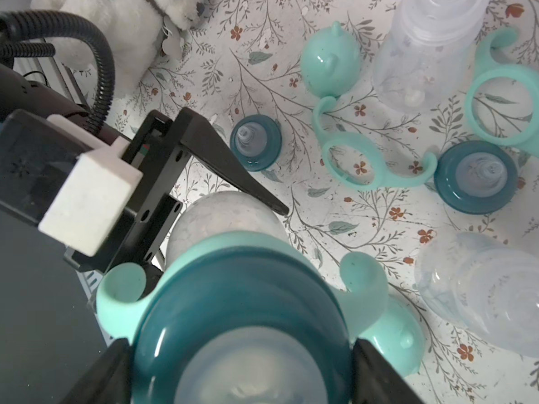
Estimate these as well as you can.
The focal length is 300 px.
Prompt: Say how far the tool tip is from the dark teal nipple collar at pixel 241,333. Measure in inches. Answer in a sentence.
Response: The gap between the jaw tips and the dark teal nipple collar at pixel 241,333 is about 1.0in.

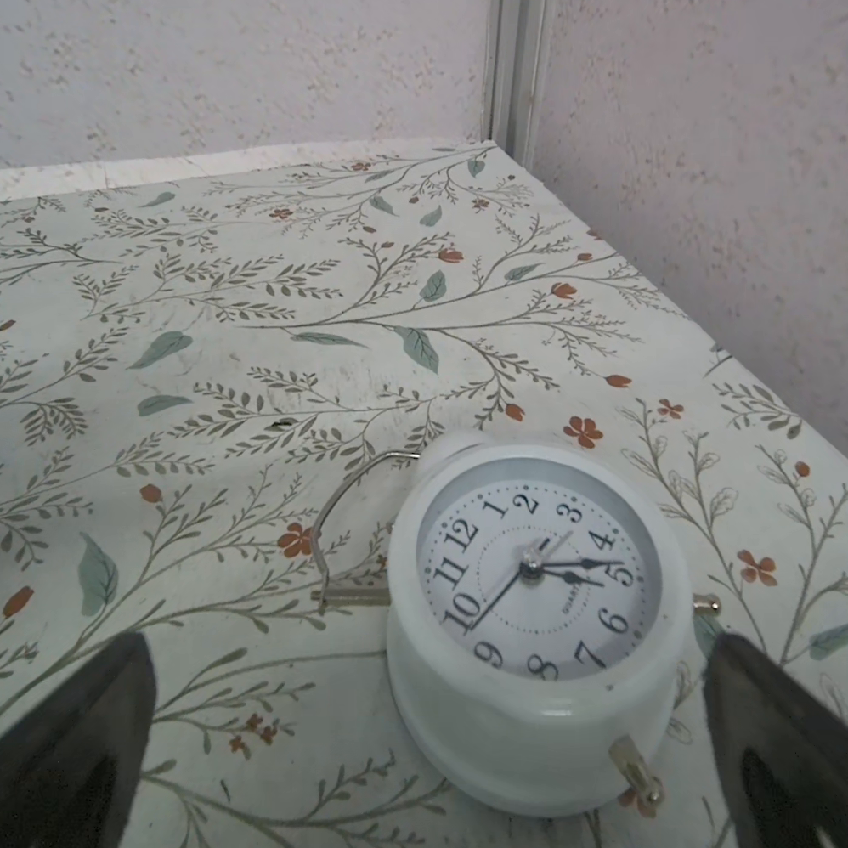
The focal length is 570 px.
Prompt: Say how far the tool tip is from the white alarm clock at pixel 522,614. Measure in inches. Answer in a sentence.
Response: The gap between the jaw tips and the white alarm clock at pixel 522,614 is about 2.6in.

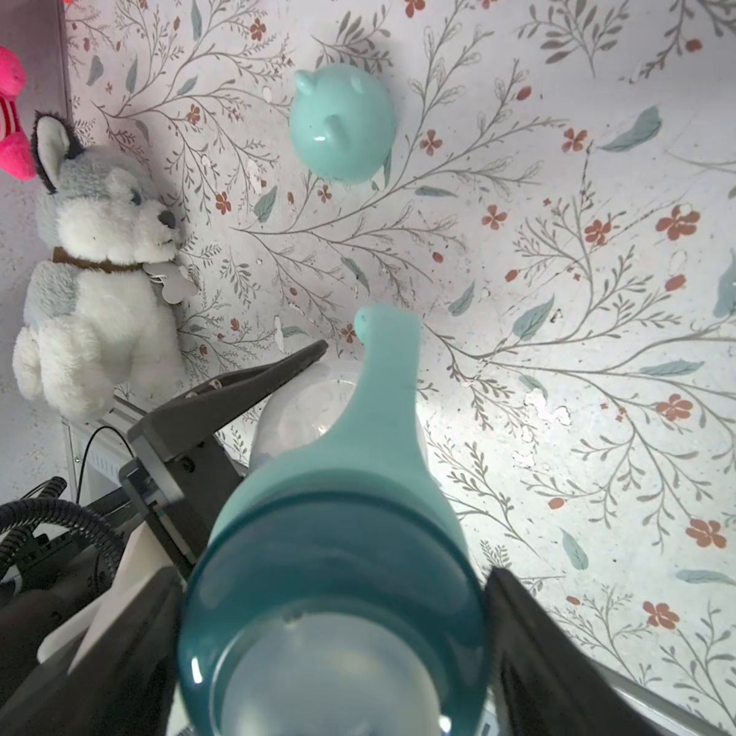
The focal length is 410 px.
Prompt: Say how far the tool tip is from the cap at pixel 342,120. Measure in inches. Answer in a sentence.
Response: The gap between the jaw tips and the cap at pixel 342,120 is about 9.6in.

